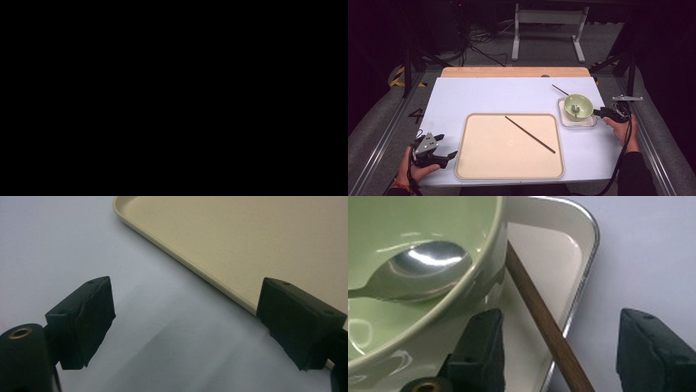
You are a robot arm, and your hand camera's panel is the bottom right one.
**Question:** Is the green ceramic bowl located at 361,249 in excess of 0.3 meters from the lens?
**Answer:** No

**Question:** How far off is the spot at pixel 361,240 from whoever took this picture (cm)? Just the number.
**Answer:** 17.1

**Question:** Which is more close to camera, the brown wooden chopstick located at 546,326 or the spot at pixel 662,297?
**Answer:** brown wooden chopstick located at 546,326

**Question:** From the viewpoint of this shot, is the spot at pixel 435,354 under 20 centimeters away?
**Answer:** Yes

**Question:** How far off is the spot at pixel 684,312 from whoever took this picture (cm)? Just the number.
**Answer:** 14.7

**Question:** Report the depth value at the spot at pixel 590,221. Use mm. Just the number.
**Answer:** 165

